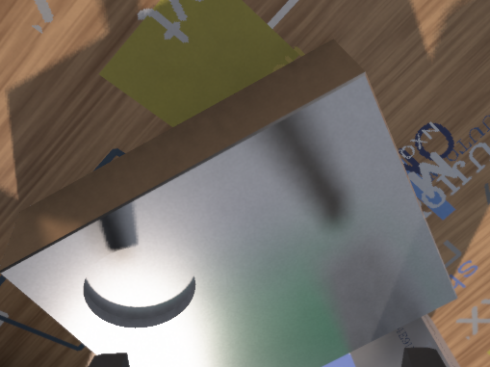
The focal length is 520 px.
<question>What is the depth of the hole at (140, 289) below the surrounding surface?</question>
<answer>Around 0.3 centimeters</answer>
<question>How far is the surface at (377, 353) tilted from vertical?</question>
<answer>Around 0°</answer>
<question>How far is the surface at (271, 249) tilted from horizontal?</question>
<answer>Around 0°</answer>
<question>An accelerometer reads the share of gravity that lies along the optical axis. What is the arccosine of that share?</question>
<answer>Around 33°</answer>
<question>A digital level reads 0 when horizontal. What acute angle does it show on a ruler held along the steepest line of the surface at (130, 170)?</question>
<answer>Around 90°</answer>
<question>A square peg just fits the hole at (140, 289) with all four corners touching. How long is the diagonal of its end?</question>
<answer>Around 2.9 centimeters</answer>
